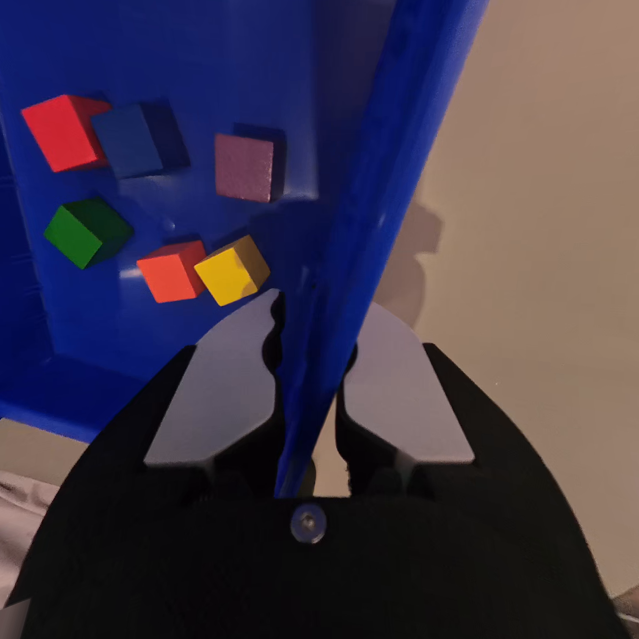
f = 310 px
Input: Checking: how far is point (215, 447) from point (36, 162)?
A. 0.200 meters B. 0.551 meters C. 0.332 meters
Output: A. 0.200 meters
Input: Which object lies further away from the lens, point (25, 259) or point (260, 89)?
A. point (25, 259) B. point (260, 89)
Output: A. point (25, 259)
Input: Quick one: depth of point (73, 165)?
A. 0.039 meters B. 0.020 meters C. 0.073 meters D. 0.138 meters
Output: D. 0.138 meters
